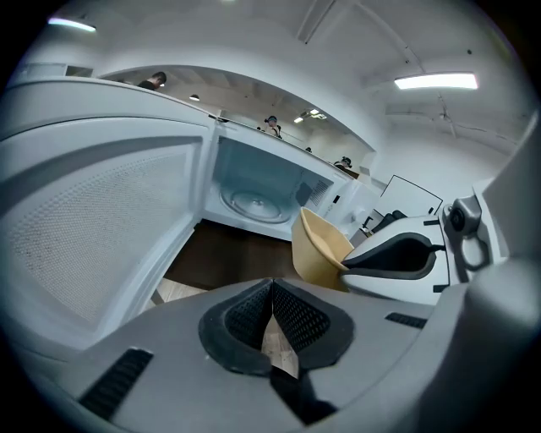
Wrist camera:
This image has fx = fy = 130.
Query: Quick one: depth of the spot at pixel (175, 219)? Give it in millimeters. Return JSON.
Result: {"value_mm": 199}
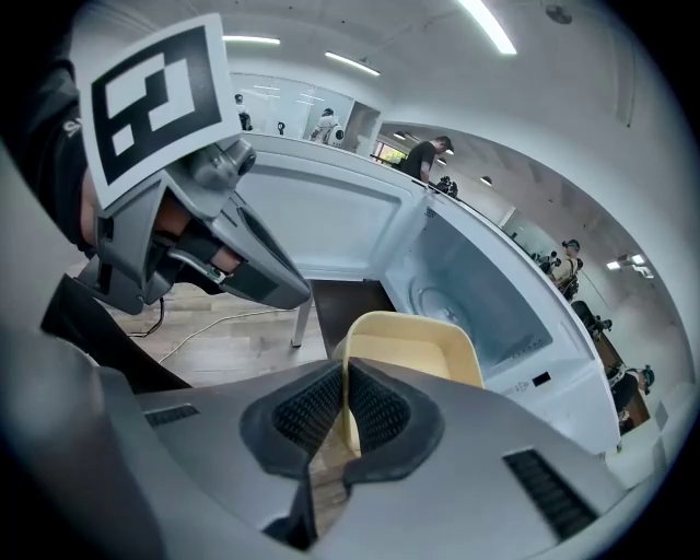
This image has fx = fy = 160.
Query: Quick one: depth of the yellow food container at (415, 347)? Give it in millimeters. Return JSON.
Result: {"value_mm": 152}
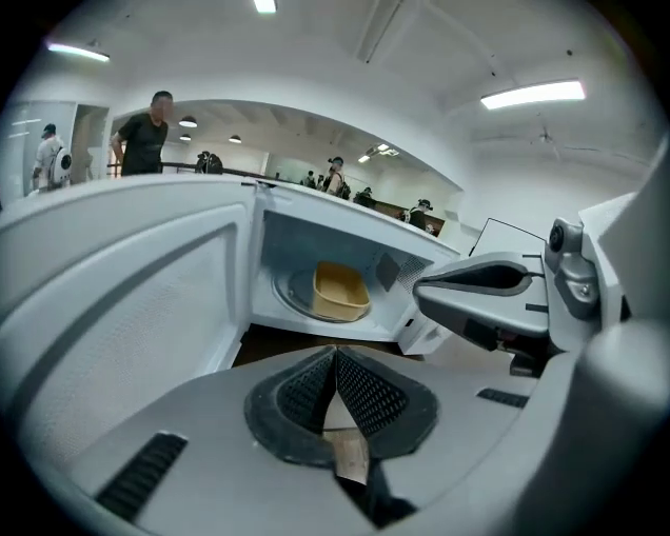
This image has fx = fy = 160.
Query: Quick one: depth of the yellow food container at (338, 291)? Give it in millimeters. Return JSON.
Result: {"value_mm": 387}
